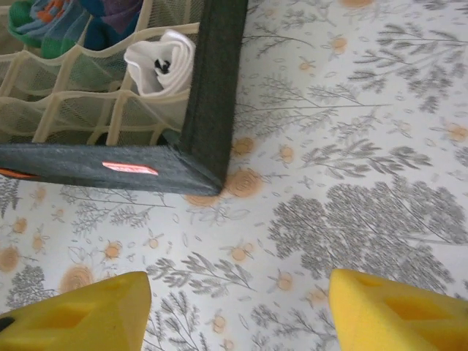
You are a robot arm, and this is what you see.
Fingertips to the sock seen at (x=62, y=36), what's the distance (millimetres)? 331 millimetres
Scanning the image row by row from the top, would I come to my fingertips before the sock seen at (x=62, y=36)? no
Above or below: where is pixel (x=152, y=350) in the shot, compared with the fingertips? below
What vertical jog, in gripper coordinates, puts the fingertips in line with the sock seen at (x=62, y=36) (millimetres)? up 79 millimetres
